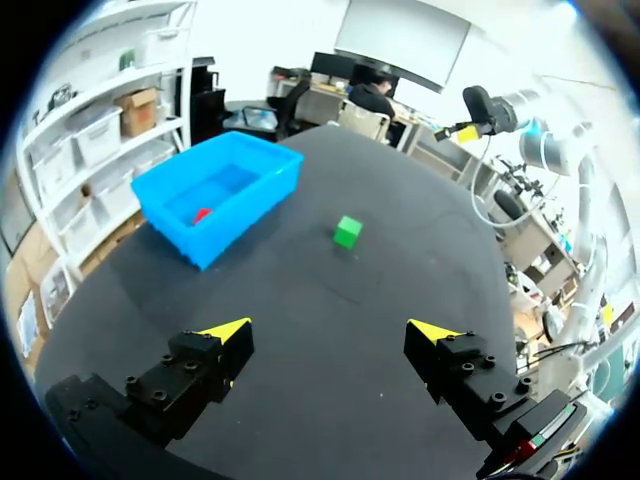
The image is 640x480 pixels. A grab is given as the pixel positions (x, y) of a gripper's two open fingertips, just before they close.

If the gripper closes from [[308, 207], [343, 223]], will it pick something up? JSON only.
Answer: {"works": false, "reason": "finger_hits_object"}

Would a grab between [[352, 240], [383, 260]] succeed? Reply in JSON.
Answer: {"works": false, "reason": "finger_hits_object"}

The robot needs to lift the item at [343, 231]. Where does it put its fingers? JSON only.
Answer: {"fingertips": [[330, 228], [361, 243]]}

